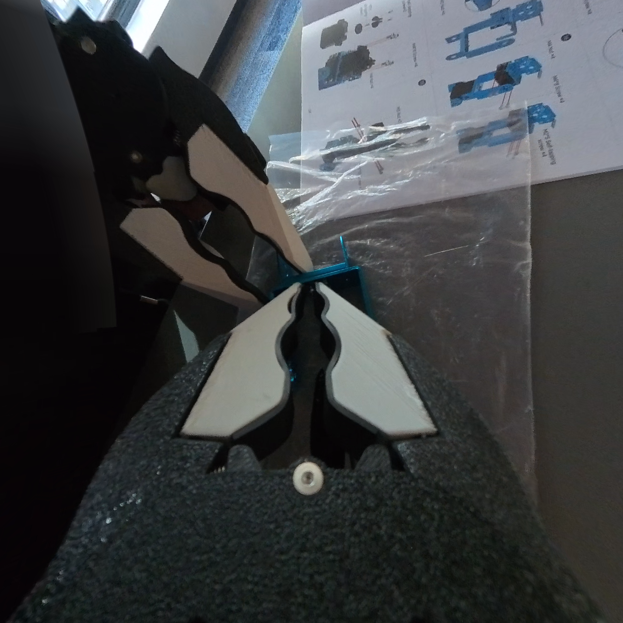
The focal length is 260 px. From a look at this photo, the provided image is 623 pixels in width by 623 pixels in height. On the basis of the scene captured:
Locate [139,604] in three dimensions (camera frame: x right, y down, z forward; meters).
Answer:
(-0.025, 0.042, 0.038)

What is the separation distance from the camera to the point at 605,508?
0.371 ft

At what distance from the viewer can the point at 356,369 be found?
8.1cm

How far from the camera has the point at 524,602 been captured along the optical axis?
0.124ft

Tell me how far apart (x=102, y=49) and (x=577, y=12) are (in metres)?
0.278

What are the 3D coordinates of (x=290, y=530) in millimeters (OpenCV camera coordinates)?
(-4, 37, 45)

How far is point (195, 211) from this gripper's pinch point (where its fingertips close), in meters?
0.100

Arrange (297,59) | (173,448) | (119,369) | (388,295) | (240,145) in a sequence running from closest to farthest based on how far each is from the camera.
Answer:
1. (173,448)
2. (240,145)
3. (388,295)
4. (119,369)
5. (297,59)

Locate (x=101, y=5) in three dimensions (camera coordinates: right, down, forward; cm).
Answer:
(-101.4, -147.7, 126.1)

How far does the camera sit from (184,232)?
144mm

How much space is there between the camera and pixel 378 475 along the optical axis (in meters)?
0.052

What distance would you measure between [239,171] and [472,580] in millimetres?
163

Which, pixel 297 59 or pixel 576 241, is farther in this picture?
pixel 297 59

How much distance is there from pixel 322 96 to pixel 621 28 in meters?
0.189

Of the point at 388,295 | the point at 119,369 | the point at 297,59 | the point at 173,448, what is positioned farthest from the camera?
the point at 297,59

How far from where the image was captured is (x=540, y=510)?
0.392 ft

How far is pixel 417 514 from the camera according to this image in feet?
0.153

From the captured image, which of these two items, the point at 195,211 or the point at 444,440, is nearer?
the point at 444,440

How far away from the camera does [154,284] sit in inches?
8.37

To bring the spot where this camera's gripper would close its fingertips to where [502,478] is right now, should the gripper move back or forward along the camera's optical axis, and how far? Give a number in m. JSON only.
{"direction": "back", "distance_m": 0.097}

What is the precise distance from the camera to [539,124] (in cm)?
16.1

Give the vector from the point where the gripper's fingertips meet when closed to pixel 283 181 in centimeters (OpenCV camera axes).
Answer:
(-2.2, -8.9, 5.9)

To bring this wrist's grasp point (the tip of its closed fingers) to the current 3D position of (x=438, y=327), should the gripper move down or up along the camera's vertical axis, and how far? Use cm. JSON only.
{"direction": "down", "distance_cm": 2.5}

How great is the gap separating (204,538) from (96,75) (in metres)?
0.179

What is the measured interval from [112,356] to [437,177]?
0.862ft

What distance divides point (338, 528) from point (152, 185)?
0.181 metres

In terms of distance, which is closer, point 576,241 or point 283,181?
point 576,241
